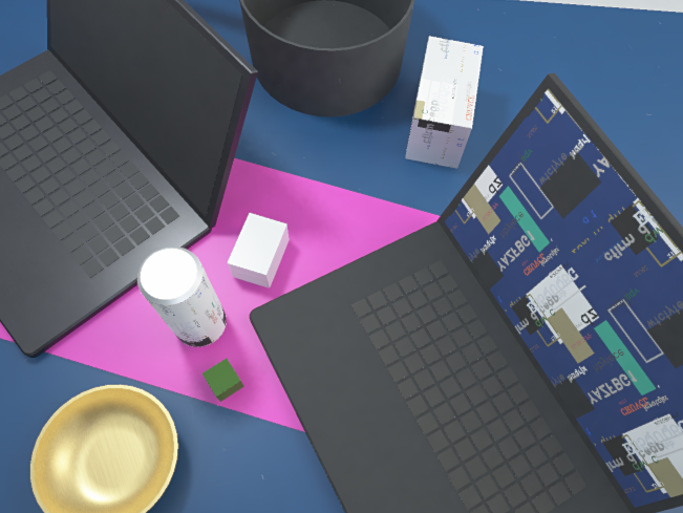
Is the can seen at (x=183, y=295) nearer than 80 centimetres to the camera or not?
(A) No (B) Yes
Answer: B
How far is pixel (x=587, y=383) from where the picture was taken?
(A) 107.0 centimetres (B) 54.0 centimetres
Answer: B
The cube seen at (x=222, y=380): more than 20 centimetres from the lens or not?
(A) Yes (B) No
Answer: A
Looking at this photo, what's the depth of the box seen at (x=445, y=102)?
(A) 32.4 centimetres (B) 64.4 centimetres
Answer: B
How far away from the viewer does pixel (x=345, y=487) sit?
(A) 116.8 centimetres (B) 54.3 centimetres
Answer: B
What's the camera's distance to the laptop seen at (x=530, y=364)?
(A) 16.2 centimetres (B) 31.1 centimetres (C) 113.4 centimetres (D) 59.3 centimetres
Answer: D
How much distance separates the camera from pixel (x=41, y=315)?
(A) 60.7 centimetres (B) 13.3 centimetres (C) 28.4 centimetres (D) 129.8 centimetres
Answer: A
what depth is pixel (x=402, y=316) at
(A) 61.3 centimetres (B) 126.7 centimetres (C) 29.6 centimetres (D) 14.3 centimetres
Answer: A
